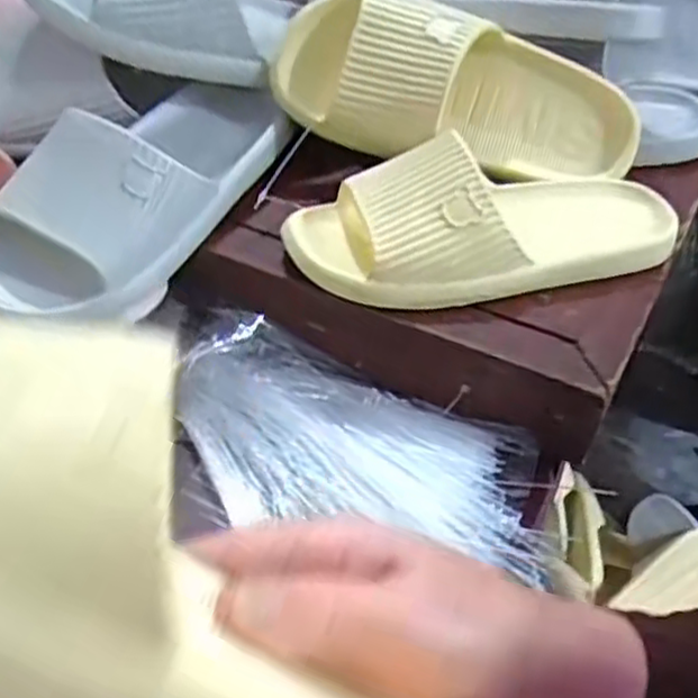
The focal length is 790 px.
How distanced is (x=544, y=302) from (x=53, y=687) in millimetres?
397

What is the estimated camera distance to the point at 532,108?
0.555 metres

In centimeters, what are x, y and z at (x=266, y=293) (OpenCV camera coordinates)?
(-5.3, -3.5, 51.3)

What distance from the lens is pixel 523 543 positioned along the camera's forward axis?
1.447 ft

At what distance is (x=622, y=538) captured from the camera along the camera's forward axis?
1358 millimetres

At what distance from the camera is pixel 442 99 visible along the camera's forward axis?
508 millimetres

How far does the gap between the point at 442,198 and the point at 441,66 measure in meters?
0.097

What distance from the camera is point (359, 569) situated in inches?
9.20

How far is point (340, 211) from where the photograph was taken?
522 mm

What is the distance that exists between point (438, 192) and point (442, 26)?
0.387 feet

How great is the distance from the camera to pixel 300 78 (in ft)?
1.750

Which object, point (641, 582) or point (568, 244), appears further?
point (641, 582)

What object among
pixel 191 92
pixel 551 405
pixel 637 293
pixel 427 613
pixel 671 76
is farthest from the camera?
pixel 671 76

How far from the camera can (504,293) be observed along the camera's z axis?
1.576 ft

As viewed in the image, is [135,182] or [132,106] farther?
[132,106]

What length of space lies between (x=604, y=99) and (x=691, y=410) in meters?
1.181

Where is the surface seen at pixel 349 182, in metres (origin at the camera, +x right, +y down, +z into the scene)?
(0.000, -0.105, 0.504)

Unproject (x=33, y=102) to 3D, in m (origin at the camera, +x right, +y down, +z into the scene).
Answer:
(-0.214, -0.166, 0.553)

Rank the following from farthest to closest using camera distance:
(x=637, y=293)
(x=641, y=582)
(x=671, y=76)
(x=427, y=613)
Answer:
(x=641, y=582) → (x=671, y=76) → (x=637, y=293) → (x=427, y=613)

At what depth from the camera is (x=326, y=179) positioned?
1.941 feet

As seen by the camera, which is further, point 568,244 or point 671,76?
point 671,76

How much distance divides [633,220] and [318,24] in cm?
24.6

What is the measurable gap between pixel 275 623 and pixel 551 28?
48.9 centimetres
